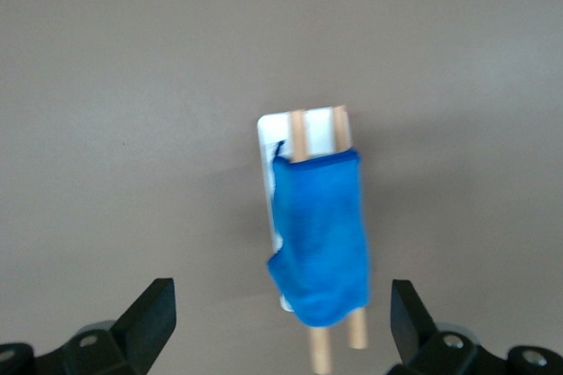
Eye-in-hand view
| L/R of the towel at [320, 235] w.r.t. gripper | right |
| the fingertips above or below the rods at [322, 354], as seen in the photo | above |
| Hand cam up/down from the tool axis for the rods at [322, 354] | down |
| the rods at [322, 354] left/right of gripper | right |
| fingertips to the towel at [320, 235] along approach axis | 0.151 m |
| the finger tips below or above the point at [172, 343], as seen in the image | above |
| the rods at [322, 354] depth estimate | 0.336 m |
